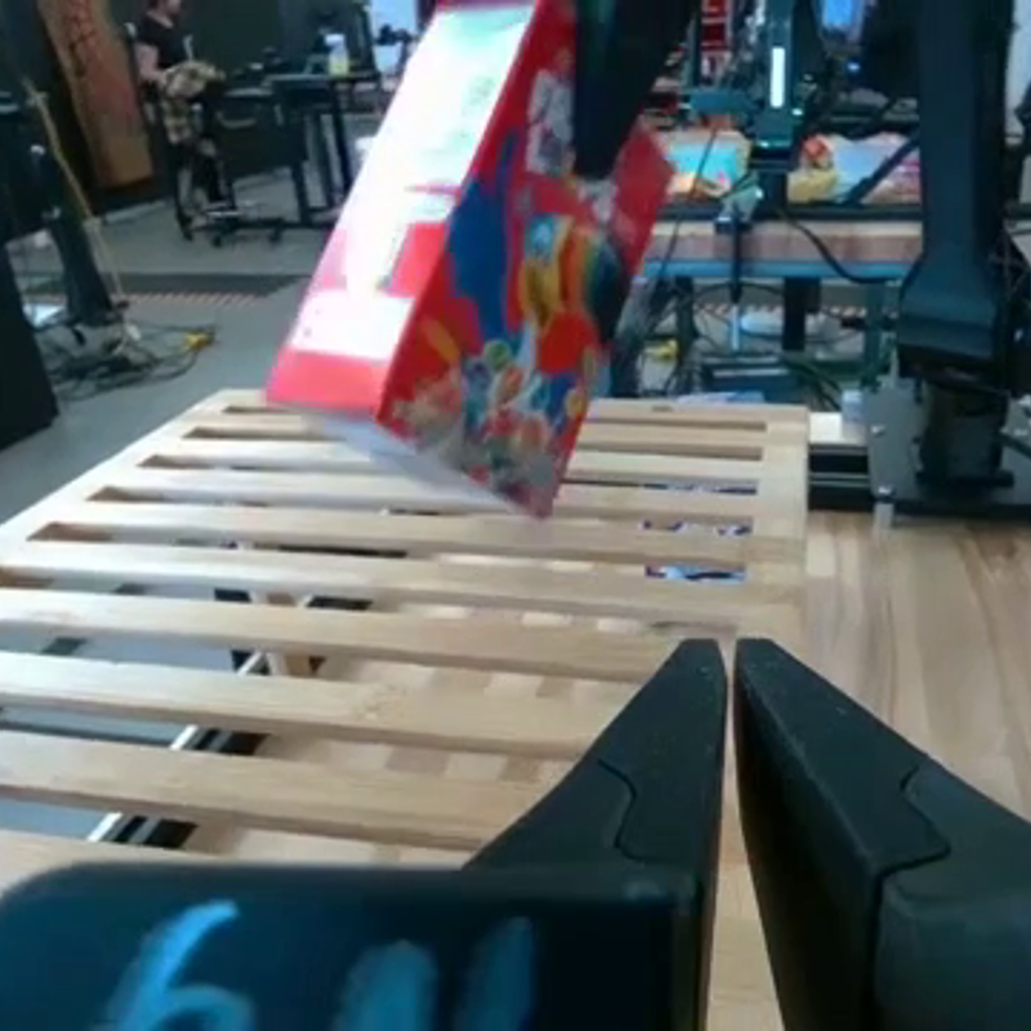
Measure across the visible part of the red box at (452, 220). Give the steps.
Physical size ≈ 8.0 cm
Endpoints: (358, 181), (625, 292)
Apparent size = sqrt((625 - 358)^2 + (292 - 181)^2) = 289 px
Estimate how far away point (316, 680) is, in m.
0.22
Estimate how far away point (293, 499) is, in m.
0.31
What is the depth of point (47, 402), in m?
3.25
